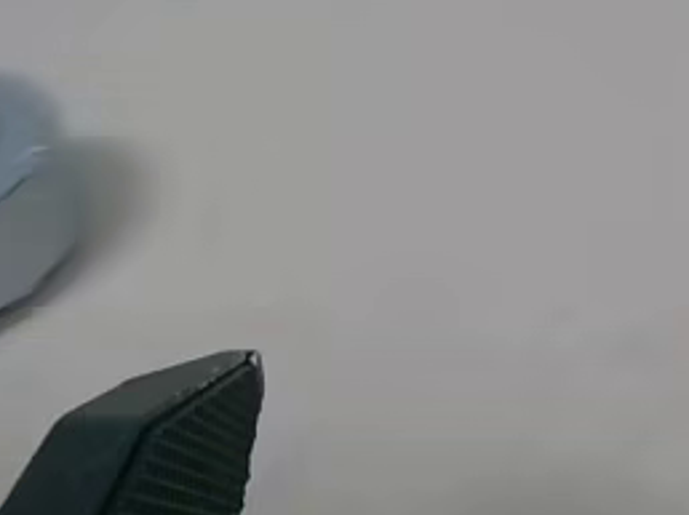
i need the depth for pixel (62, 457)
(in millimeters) approx. 77 millimeters
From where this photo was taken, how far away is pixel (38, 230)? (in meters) approx. 0.243 meters
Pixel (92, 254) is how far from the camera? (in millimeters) approx. 258 millimeters
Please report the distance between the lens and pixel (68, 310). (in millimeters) approx. 242 millimeters
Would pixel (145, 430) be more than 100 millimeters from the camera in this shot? nope
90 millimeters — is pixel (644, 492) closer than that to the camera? nope
